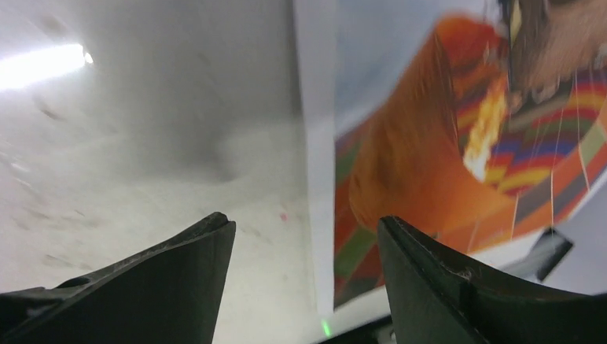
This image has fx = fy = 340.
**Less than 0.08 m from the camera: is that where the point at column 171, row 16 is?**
No

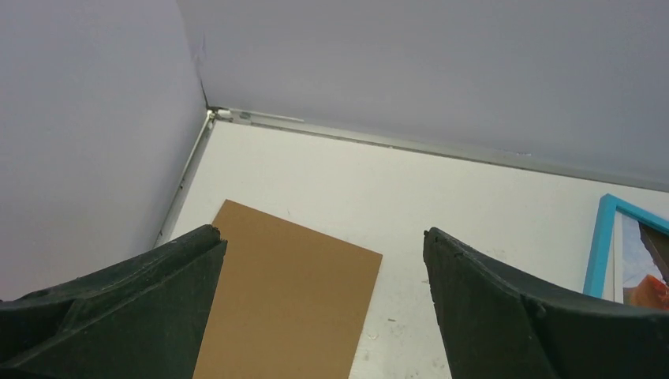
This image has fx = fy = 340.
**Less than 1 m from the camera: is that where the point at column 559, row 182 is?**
Yes

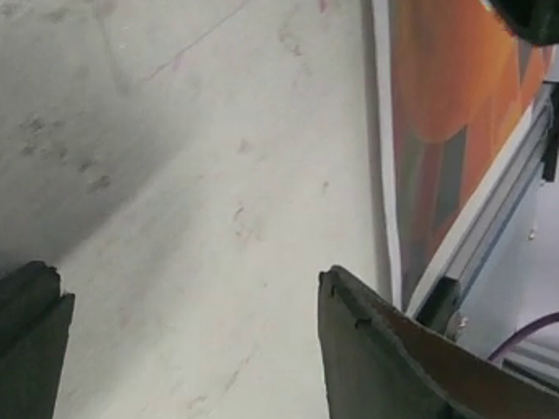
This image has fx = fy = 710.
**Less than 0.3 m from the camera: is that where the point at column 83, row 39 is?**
Yes

